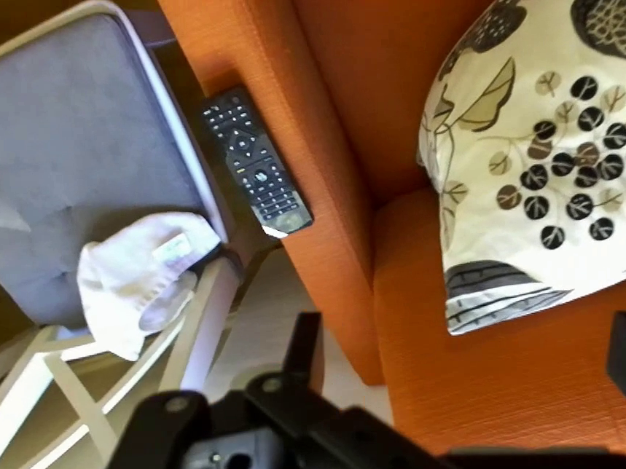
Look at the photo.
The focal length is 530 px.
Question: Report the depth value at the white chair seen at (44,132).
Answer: ~76.0 cm

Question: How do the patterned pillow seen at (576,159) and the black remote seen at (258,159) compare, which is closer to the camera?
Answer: the patterned pillow

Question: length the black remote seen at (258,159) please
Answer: ~15.9 cm

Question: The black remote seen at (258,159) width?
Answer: ~5.2 cm

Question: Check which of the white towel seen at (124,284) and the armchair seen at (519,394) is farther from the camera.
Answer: the white towel

